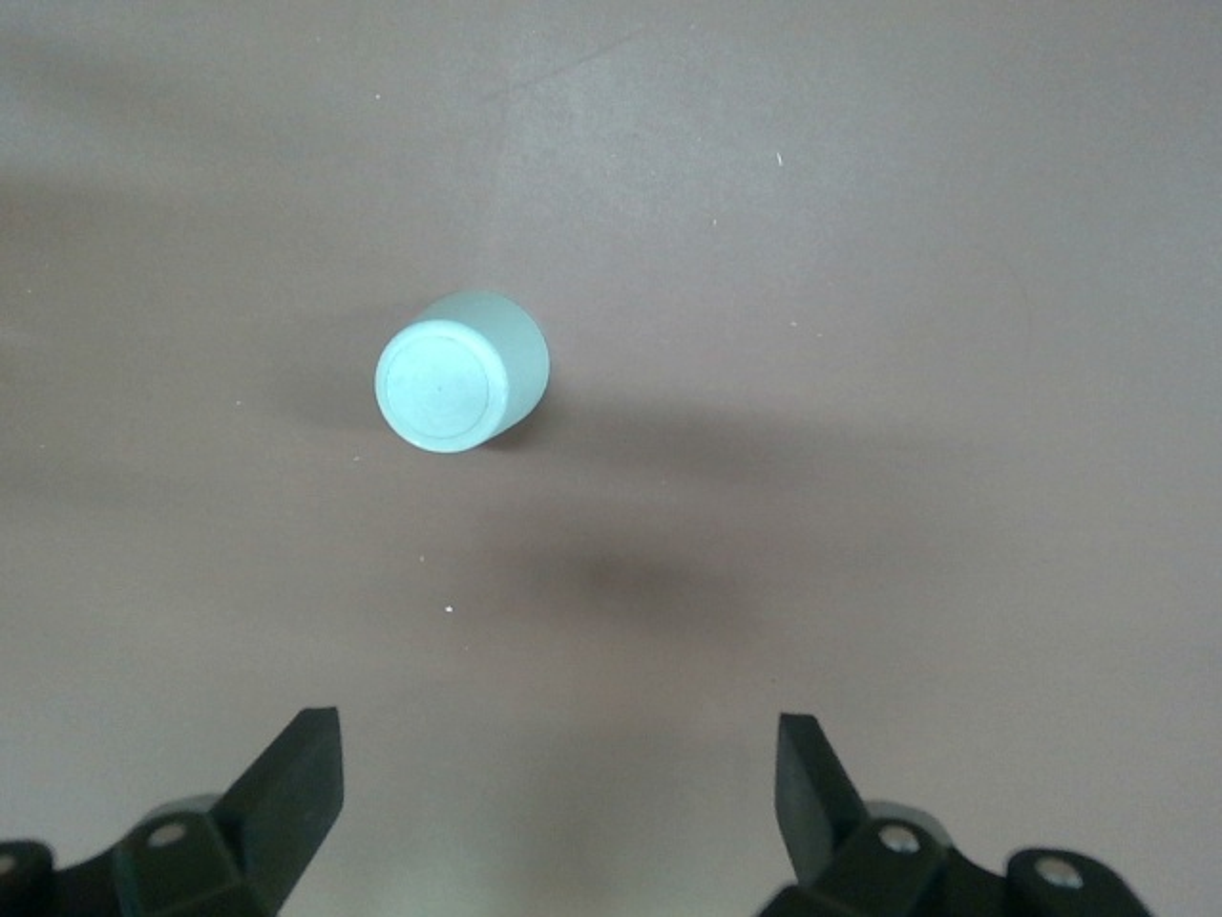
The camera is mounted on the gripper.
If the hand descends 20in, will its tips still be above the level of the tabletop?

no

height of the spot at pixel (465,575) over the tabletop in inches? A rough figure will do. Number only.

0

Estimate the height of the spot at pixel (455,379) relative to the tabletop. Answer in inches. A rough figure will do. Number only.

3

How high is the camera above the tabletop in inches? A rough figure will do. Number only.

15

